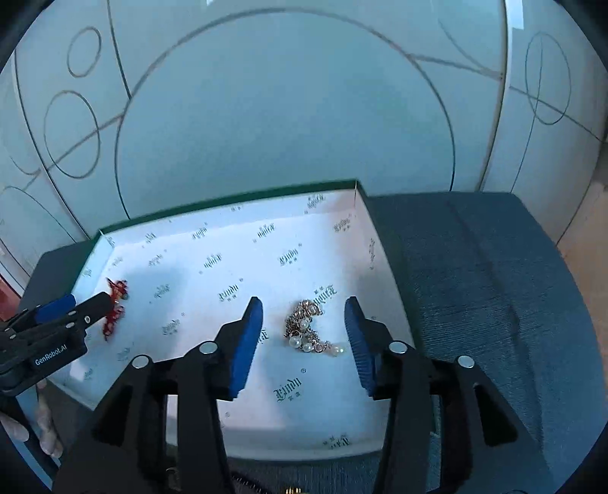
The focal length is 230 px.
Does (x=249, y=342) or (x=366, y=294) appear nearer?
(x=249, y=342)

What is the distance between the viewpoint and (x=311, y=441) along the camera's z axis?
0.102 m

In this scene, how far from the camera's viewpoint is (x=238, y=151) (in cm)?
24.6

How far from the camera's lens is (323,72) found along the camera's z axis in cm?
18.5

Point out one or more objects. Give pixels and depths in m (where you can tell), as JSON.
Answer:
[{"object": "red cord necklace", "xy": [110, 324]}, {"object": "shallow green-edged box", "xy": [228, 200], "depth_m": 0.219}]

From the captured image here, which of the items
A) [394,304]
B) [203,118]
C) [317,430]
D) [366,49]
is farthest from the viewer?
[203,118]

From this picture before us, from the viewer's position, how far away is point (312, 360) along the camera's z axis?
0.139 metres

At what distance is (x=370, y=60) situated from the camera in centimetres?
17.4

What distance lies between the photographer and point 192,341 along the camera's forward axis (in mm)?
154

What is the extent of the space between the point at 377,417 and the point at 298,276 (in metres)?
0.121

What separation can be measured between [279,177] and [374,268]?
0.163 m

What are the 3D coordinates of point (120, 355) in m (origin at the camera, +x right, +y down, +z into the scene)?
(-0.164, 0.098, 0.143)

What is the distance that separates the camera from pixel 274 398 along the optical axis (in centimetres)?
12.4

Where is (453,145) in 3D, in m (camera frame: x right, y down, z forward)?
(0.198, -0.132, 0.241)

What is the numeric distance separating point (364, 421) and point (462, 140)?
325mm

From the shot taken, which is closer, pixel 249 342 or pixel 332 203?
pixel 249 342

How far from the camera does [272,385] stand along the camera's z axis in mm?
130

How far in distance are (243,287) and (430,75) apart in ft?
0.958
